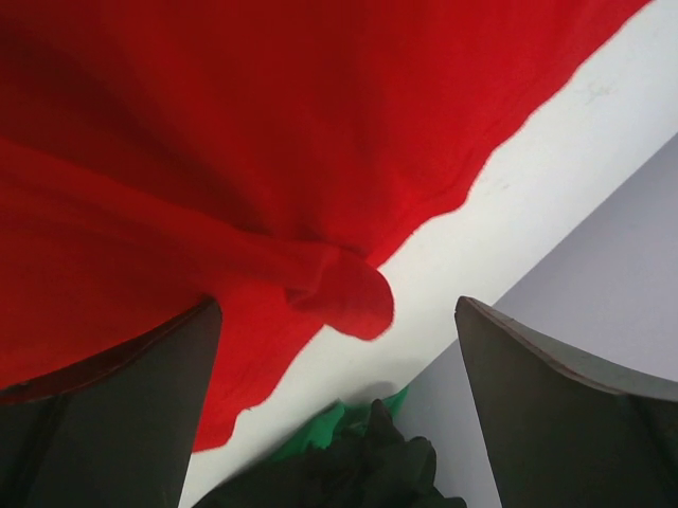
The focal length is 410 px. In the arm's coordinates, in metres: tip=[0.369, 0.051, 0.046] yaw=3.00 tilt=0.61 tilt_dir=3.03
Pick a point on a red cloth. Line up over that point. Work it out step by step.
Red cloth: at (244, 153)
Going straight down, the gripper lands at: (307, 273)
Gap right in the picture ≈ -0.013 m
Gap up in the picture ≈ 0.056 m
Picture right, in the arm's axes = (cos(yaw), sin(yaw)) = (cos(3.00), sin(3.00)) = (-0.990, 0.141)
Picture up, in the arm's axes = (-sin(yaw), cos(yaw)) = (-0.141, -0.990)
Move = gap right * picture right + gap up * picture up = -0.013 * (-0.990, 0.141) + 0.056 * (-0.141, -0.990) = (0.005, -0.057) m
Goal = tip + move = (0.369, 0.051) + (0.005, -0.057) = (0.374, -0.006) m
Distance to move = sqrt(0.005^2 + (-0.057)^2) = 0.057 m
Lined up to begin with (within 0.02 m)? 0.057 >= 0.02, so no
